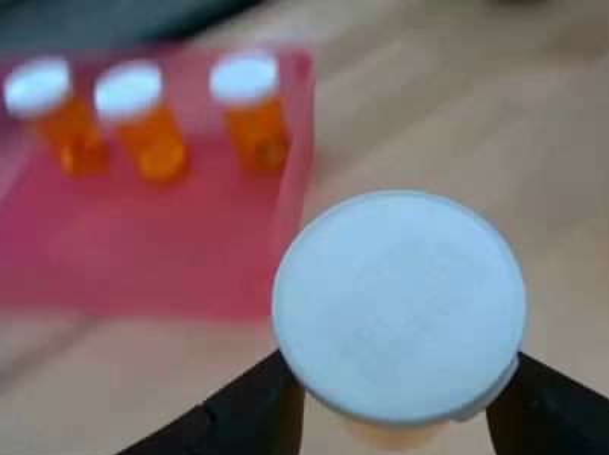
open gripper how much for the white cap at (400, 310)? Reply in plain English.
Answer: To fit around the white cap at (400, 310), the fingers should spread 40 millimeters.
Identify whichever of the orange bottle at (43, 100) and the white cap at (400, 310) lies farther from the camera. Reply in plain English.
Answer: Between the orange bottle at (43, 100) and the white cap at (400, 310), the greater distance from the camera belongs to the orange bottle.
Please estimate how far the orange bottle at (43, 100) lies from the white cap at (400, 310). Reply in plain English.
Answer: Going straight from the orange bottle at (43, 100) to the white cap at (400, 310) covers 341 millimeters.
